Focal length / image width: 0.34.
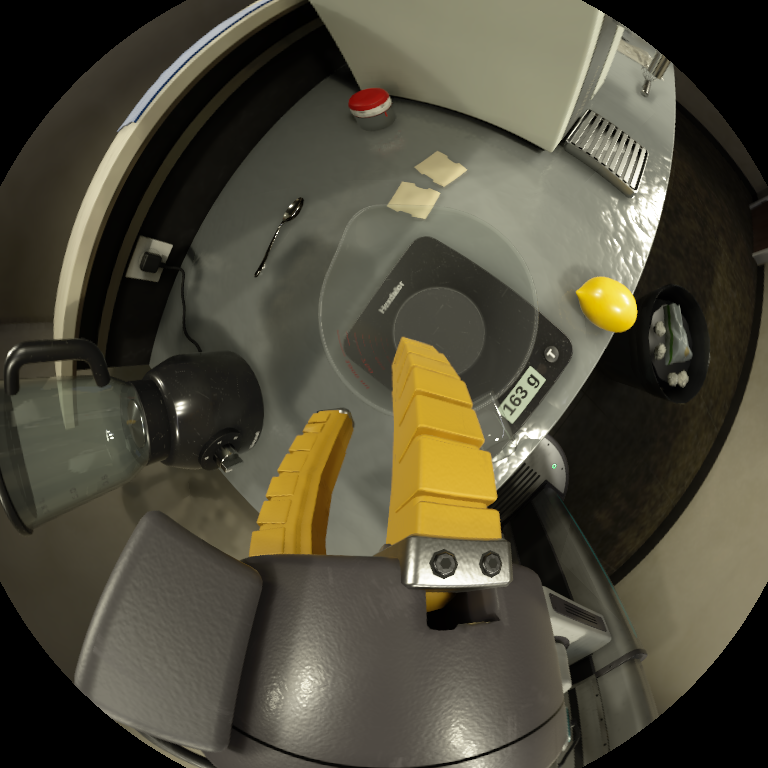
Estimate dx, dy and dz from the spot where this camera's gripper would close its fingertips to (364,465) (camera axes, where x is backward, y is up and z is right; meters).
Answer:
(-0.183, -0.089, -0.029)

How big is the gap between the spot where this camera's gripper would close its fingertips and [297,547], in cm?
8.5

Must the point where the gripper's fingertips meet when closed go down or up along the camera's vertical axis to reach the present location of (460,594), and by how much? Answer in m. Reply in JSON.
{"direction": "down", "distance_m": 0.026}

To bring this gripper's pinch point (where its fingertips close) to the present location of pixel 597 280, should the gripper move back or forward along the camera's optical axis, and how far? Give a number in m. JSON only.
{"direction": "forward", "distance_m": 0.050}

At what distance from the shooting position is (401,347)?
110 mm

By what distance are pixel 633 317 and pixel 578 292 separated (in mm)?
70

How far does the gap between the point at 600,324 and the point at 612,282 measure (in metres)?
0.05

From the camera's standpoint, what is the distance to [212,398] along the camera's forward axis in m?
0.26

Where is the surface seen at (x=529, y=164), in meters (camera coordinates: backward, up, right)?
(-0.222, 0.296, 0.196)

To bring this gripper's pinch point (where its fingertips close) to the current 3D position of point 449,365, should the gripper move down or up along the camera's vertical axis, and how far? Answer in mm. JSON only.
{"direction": "up", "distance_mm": 23}

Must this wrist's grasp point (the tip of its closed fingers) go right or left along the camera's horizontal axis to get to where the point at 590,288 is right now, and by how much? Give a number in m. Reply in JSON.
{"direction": "right", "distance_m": 0.208}

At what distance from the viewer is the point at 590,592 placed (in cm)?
31.6

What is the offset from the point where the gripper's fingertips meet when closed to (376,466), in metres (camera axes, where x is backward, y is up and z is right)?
(-0.179, -0.089, -0.013)

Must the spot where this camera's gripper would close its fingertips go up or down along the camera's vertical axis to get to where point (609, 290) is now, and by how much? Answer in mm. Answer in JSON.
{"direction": "up", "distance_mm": 110}

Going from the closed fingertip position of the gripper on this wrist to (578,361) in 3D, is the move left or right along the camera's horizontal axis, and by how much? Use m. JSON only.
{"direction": "right", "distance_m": 0.222}

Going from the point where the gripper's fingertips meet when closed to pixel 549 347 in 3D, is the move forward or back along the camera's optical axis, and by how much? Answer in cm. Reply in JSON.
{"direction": "forward", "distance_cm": 9.3}

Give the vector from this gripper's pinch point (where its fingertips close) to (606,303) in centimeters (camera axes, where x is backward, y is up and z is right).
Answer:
(-4.3, 9.6, 21.8)

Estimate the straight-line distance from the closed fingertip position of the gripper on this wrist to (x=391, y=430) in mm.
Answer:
174

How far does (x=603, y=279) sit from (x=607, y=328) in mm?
52

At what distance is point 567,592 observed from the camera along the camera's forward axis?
375 millimetres
